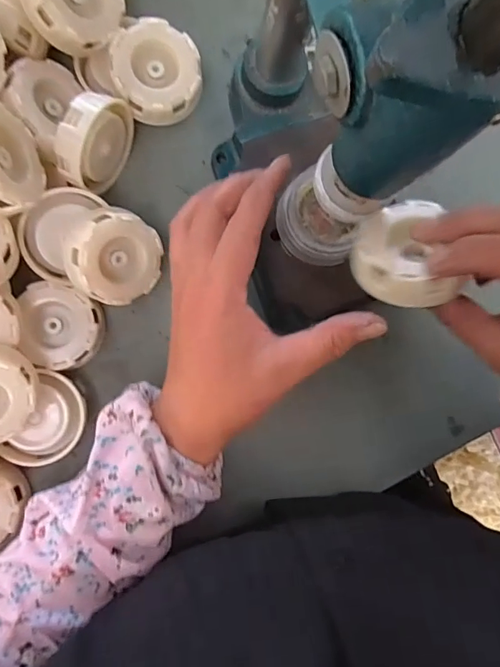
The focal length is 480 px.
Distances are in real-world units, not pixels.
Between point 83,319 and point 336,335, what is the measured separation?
17.5 centimetres

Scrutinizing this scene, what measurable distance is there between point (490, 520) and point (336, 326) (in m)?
0.67

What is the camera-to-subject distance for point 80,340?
0.32 metres

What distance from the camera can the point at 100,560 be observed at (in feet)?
0.83

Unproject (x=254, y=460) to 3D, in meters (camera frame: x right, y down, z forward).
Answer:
(0.003, 0.093, 0.350)

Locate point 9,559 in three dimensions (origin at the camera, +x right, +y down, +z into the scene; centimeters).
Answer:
(-13.2, 12.4, 26.2)

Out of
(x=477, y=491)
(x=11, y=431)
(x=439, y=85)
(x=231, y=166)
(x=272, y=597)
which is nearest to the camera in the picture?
(x=439, y=85)

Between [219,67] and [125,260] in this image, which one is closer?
[125,260]

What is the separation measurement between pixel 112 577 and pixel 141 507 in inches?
1.58

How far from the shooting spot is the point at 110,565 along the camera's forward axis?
10.07 inches

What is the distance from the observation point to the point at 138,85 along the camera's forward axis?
0.32m

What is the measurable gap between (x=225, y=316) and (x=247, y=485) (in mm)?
152

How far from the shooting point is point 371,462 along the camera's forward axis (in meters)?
0.36

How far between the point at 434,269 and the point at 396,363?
0.14 meters

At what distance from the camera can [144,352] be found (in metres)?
0.35

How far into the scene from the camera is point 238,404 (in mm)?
259

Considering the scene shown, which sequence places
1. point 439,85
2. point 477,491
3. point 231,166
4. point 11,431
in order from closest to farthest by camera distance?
point 439,85 < point 11,431 < point 231,166 < point 477,491

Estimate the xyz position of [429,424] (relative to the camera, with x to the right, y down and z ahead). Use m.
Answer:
(0.140, 0.071, 0.373)

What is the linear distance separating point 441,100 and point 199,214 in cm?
16.3

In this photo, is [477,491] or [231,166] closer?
[231,166]

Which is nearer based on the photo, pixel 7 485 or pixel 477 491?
pixel 7 485

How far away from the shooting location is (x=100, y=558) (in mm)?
253

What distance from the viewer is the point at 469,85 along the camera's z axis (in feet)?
0.45
